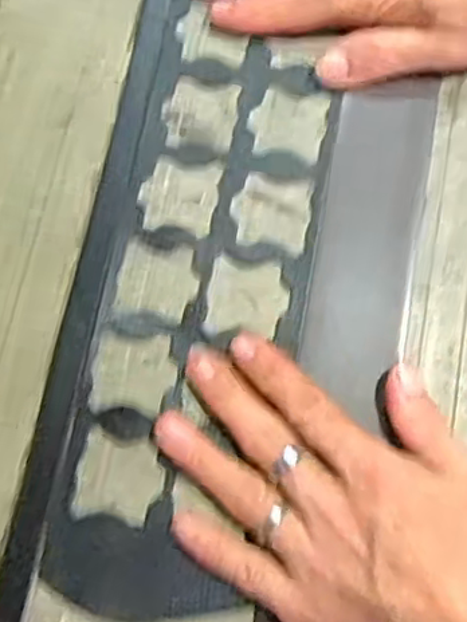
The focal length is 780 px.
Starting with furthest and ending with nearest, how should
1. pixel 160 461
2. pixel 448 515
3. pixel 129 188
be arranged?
1. pixel 129 188
2. pixel 160 461
3. pixel 448 515

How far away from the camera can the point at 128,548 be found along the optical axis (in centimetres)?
35.0

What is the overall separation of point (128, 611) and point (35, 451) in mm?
82

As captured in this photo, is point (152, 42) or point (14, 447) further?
point (152, 42)

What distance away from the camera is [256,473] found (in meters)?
0.34

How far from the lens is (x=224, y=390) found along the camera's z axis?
13.97 inches

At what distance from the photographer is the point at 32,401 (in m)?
0.37

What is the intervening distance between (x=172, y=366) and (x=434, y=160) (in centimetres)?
16.3

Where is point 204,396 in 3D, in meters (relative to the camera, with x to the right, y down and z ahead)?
(-0.013, 0.038, 0.357)

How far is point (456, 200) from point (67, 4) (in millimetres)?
232

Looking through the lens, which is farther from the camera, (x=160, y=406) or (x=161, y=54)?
(x=161, y=54)

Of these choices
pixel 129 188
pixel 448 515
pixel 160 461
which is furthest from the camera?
pixel 129 188

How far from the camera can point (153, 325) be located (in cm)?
37.4

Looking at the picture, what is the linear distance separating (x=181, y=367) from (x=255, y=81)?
0.15 meters

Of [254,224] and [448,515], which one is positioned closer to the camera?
[448,515]

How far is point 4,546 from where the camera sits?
353 mm

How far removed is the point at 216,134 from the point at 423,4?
117 millimetres

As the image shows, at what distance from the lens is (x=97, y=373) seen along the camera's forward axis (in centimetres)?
36.8

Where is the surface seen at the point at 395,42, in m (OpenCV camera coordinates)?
(0.079, -0.131, 0.375)

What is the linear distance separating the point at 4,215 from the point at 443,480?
24.4cm

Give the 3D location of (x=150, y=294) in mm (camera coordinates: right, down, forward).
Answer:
(-40, -8, 378)

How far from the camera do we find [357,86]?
0.39 m

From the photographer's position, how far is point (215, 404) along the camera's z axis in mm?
354
